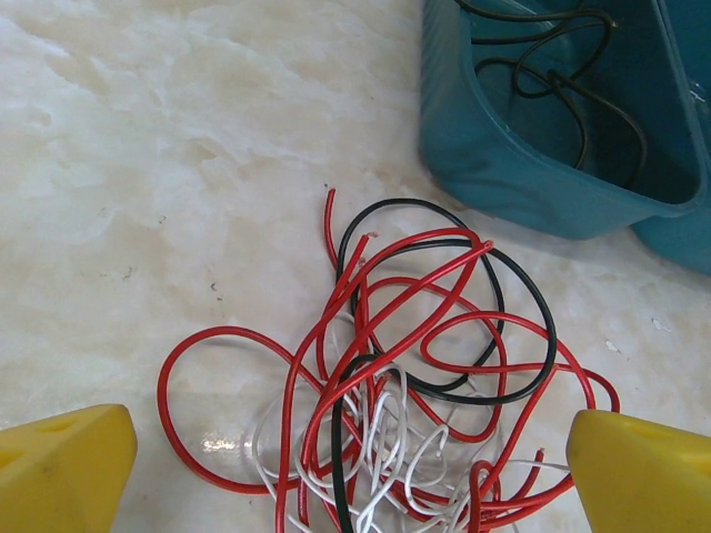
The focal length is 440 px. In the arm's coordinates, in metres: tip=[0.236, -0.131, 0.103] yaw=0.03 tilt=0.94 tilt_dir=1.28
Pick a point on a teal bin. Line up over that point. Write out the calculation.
Teal bin: pixel (680, 239)
Spot straight below the gripper: (257, 444)
Error right in the image ≈ 0.257 m
Error up in the image ≈ 0.129 m
Image right, in the arm's axes = (cos(yaw), sin(yaw)) = (cos(0.03), sin(0.03)) = (1.000, 0.030)
Image up, in the arm's axes = (-sin(yaw), cos(yaw)) = (-0.030, 1.000)
Move = error right × image right + error up × image up = 0.257 × (1.000, 0.030) + 0.129 × (-0.030, 1.000) = (0.253, 0.137) m
Target = tip + move = (0.236, -0.131) + (0.253, 0.137) = (0.489, 0.006) m
Length of the move = √(0.253² + 0.137²) = 0.288 m
Already lined up (within 0.02 m)? 0.288 ≥ 0.02, so no
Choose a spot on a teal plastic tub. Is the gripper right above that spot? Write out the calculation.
Teal plastic tub: pixel (500, 150)
Spot straight below the gripper: (257, 444)
Error right in the image ≈ 0.088 m
Error up in the image ≈ 0.127 m
Image right, in the arm's axes = (cos(yaw), sin(yaw)) = (cos(0.03), sin(0.03)) = (1.000, 0.030)
Image up, in the arm's axes = (-sin(yaw), cos(yaw)) = (-0.030, 1.000)
Move = error right × image right + error up × image up = 0.088 × (1.000, 0.030) + 0.127 × (-0.030, 1.000) = (0.084, 0.130) m
Target = tip + move = (0.236, -0.131) + (0.084, 0.130) = (0.320, -0.001) m
Length of the move = √(0.084² + 0.130²) = 0.155 m
Lined up (within 0.02 m)? 0.155 ≥ 0.02, so no
